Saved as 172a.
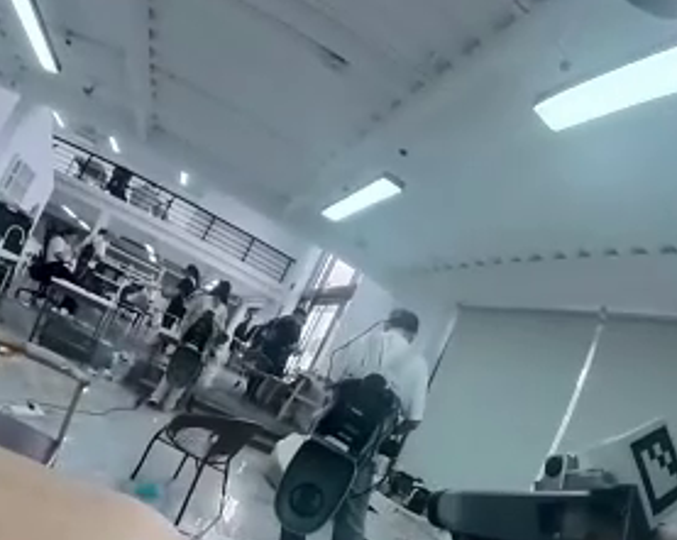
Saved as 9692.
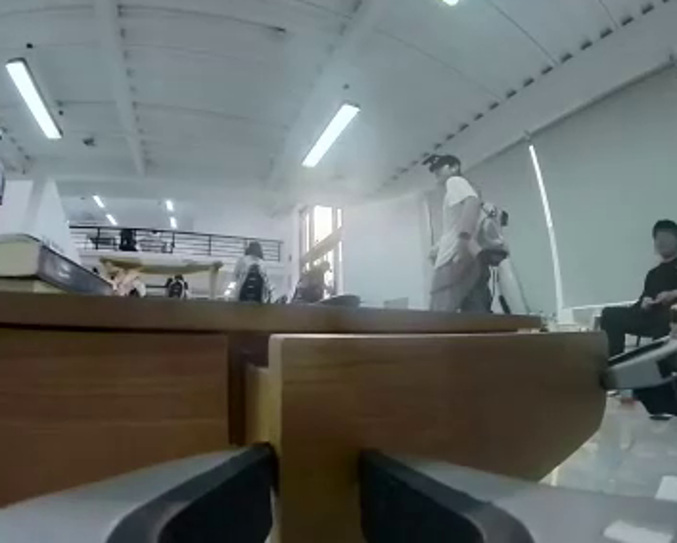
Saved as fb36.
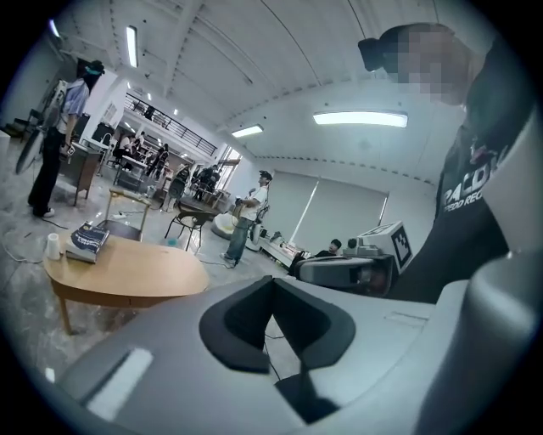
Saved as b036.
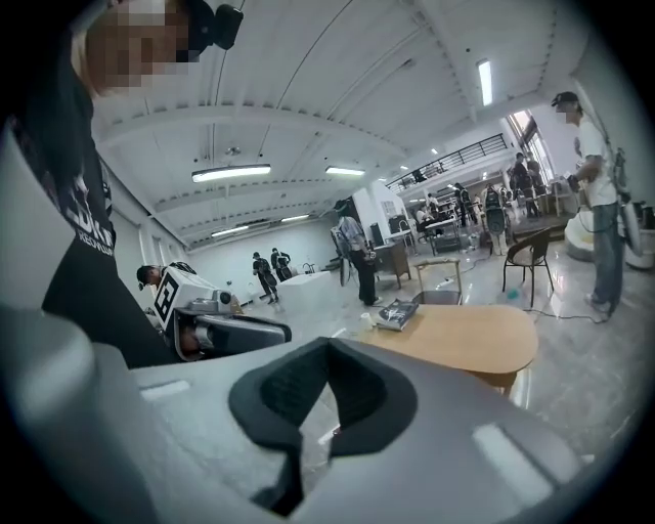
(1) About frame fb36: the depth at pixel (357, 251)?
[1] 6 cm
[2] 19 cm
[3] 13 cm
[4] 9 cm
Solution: 2
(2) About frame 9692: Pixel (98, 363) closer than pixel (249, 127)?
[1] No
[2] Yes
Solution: 2
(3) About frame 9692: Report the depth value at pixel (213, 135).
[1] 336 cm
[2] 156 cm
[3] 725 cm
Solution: 1
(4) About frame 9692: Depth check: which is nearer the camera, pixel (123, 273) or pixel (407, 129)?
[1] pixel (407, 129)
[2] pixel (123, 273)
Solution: 2
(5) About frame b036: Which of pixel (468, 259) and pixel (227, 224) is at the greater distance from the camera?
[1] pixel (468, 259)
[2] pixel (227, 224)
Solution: 2
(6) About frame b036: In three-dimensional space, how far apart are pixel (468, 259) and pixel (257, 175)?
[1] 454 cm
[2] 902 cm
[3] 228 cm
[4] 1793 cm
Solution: 1
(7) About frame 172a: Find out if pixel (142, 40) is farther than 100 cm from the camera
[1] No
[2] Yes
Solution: 2
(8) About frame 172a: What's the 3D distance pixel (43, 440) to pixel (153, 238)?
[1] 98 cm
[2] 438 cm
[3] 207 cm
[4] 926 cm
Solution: 2
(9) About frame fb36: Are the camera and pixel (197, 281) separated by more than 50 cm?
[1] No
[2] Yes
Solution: 2
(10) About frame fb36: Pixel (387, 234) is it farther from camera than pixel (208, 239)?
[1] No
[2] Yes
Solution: 1
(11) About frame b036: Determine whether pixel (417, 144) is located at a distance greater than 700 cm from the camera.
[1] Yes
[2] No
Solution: 2
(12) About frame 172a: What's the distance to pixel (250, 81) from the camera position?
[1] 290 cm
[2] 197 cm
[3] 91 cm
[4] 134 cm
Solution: 1
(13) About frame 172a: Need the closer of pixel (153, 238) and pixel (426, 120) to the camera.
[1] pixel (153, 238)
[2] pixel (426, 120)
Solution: 2
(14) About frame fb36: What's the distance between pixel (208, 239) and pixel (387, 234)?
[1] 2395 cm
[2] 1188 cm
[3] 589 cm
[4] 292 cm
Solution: 4
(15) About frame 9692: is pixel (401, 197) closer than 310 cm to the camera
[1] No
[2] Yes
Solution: 1
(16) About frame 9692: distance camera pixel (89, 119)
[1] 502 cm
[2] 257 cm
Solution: 2
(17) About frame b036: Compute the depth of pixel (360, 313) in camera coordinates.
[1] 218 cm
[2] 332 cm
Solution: 1
